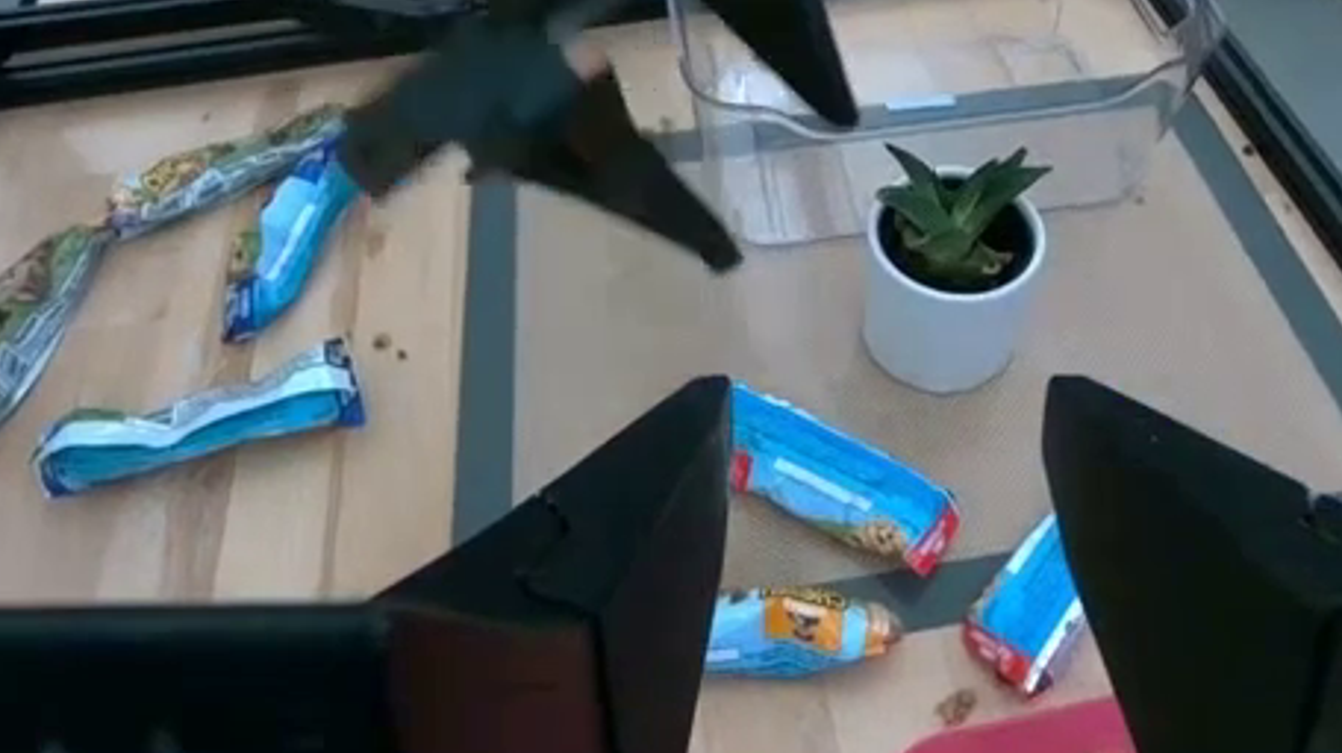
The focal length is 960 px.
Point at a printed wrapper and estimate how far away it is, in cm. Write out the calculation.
Position in the image: (837, 483)
Edge pixels: (813, 523), (854, 438)
Apparent size = √((854 - 813)² + (523 - 438)²) = 94 px
Actual size ≈ 3.8 cm
Distance from the camera = focal length · actual size / apparent size = 960 · 3.8 / 94 = 38.8 cm
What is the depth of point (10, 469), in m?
0.417
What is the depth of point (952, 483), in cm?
41.0
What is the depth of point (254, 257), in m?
0.466
